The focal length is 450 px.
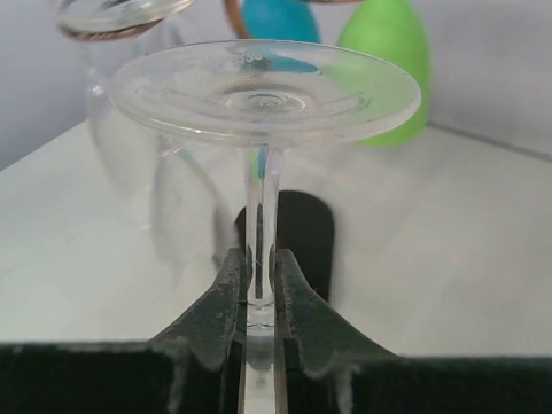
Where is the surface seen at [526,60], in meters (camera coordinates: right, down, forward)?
(0.307, -0.180, 0.549)

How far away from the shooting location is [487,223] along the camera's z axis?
20.47 inches

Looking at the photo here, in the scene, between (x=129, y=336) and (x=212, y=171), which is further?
(x=212, y=171)

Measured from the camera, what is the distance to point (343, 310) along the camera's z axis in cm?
45.7

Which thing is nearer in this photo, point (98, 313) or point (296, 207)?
point (98, 313)

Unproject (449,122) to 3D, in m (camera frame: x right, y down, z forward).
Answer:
(0.259, -0.127, 0.673)

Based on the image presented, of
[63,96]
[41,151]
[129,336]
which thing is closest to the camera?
[129,336]

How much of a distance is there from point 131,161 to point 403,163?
0.389m

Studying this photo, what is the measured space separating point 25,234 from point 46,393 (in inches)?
25.68

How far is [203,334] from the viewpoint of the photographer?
0.081m

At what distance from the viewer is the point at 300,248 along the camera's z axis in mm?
502

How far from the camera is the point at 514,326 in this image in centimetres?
42.4

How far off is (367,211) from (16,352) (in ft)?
1.763

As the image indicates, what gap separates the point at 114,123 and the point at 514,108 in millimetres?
516

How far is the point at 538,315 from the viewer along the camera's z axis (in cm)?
42.8

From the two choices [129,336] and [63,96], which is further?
[63,96]

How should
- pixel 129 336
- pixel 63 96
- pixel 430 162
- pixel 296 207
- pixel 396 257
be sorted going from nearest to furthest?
pixel 129 336, pixel 396 257, pixel 296 207, pixel 430 162, pixel 63 96

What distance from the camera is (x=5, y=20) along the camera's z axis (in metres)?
0.701

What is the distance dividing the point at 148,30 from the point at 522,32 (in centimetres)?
50.4

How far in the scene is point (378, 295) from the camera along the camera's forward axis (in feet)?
1.529

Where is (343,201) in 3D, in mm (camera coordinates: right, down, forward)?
(86, -7, 573)

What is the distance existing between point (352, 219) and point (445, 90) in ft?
0.841

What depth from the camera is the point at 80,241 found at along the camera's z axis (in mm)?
575
